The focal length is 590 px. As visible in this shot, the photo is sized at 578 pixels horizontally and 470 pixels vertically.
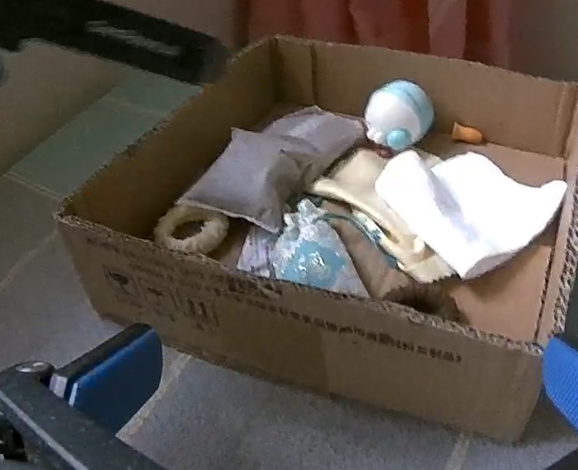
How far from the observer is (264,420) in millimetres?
295

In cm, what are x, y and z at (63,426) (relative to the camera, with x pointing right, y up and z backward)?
(-3.2, -2.7, -7.6)

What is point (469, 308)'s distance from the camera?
12.30 inches

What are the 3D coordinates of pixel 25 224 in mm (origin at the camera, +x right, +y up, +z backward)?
(-200, 6, -421)

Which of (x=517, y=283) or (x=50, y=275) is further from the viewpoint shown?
(x=50, y=275)

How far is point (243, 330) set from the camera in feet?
0.944

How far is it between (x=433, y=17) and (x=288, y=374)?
1.902ft

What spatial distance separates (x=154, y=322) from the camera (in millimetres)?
324

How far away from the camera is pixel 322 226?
340 millimetres

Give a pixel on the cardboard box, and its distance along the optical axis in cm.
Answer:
(311, 335), 26.5 cm

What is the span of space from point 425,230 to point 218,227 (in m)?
0.124

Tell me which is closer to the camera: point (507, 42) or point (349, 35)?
point (349, 35)

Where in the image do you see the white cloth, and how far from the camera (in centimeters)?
(471, 207), 36.9 centimeters

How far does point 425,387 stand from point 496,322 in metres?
0.072

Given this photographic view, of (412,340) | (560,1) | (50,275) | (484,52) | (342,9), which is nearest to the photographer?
(412,340)

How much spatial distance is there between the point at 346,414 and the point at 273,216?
0.125 metres

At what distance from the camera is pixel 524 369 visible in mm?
223

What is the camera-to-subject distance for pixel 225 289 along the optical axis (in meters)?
0.271

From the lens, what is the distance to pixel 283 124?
1.389ft
